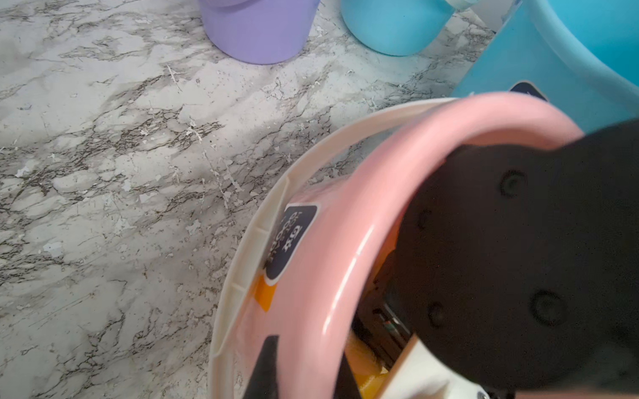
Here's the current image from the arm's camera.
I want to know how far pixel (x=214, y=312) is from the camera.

Around 26.6 centimeters

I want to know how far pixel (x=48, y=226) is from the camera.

Around 25.2 centimeters

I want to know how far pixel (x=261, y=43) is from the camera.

Around 35.6 centimeters

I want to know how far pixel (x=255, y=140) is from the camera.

Around 34.6 centimeters

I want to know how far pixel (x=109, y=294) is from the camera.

Around 24.8 centimeters

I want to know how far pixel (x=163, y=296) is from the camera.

Around 25.9 centimeters

